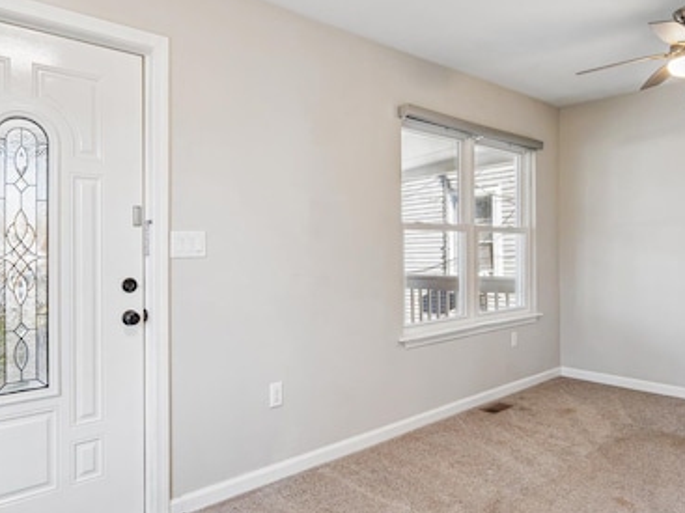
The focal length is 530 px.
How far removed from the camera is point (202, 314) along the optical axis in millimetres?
2463

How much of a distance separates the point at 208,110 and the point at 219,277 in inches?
30.2

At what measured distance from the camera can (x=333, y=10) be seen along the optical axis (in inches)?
112

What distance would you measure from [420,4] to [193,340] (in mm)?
2030

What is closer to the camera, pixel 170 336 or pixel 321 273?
pixel 170 336

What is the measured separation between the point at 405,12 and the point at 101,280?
204 centimetres

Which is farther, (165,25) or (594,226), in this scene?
(594,226)

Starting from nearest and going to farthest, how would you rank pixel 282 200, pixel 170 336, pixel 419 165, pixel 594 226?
pixel 170 336 → pixel 282 200 → pixel 419 165 → pixel 594 226

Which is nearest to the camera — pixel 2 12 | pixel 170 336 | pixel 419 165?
pixel 2 12

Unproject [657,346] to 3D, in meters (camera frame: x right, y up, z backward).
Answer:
(2.55, -0.73, -4.22)

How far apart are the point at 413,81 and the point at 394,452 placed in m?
2.33

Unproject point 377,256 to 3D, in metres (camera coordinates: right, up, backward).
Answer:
(0.22, -0.01, -3.27)

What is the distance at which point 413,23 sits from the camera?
302 cm

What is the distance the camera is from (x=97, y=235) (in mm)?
2195

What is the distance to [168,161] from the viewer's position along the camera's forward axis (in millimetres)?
2352

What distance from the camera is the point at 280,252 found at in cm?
277

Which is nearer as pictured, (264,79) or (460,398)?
(264,79)

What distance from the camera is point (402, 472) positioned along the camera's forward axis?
2781 mm

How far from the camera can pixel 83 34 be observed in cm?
217

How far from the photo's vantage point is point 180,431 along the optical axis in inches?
93.7

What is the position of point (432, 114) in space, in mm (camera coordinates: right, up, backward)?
(591, 924, -3551)

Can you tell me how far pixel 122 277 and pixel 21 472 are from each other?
0.84m

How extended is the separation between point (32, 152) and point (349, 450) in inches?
86.0
